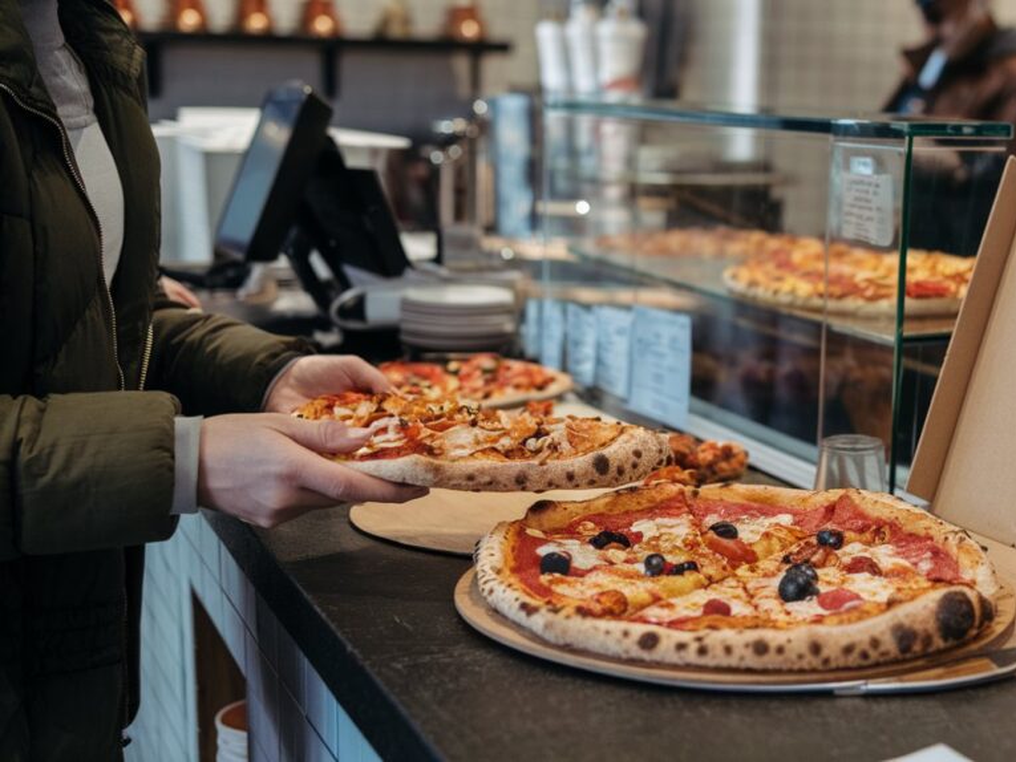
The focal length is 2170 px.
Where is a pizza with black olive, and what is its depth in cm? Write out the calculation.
Location: (741, 578)
Opposite edges: (476, 570), (999, 586)
Size in pixels = √((999 - 476)² + (586 - 570)²) = 523 px
Actual size ≈ 32.5 cm
Distance = focal length · actual size / size in pixels = 2170 · 32.5 / 523 = 134.8 cm
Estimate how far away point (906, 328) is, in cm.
159.4
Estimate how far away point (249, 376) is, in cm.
163.9
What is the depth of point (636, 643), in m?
1.25
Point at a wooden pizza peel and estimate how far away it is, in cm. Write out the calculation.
Location: (747, 680)
Opposite edges: (461, 613), (1012, 671)
Size in pixels = √((1012 - 461)² + (671 - 613)²) = 554 px
Actual size ≈ 32.1 cm
Distance = focal length · actual size / size in pixels = 2170 · 32.1 / 554 = 125.7 cm
